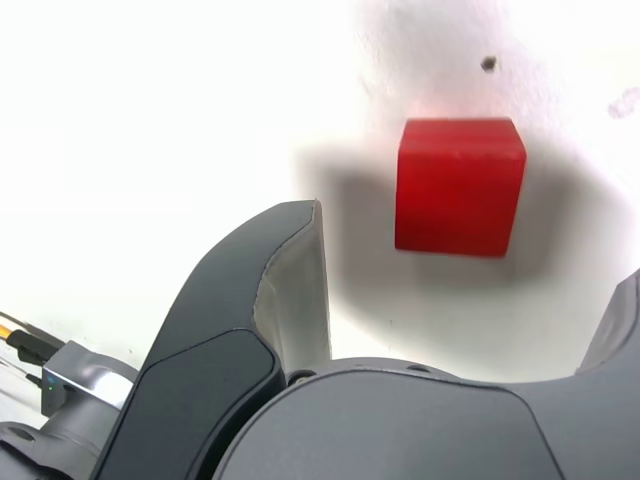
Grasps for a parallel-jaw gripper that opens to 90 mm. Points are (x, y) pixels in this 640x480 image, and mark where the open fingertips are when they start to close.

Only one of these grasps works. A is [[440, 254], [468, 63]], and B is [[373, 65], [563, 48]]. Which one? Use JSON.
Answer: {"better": "A", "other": "misses"}

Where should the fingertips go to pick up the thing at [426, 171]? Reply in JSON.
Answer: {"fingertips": [[375, 171], [539, 174]]}

